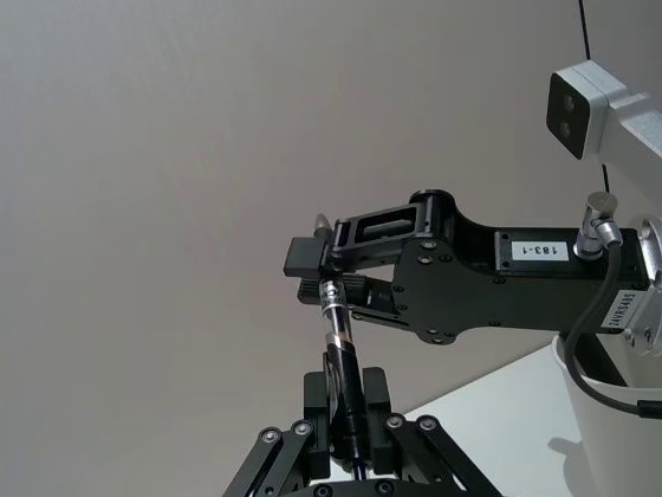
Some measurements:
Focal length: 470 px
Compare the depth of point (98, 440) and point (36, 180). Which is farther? point (98, 440)
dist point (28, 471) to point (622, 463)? 0.395 m
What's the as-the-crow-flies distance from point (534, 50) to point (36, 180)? 0.415 m
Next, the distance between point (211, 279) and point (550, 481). 0.288 m
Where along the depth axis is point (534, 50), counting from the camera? 0.408 m
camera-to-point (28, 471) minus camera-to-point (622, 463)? 0.079 m
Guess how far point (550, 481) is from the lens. 0.338 m
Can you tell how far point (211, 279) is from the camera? 0.360 m
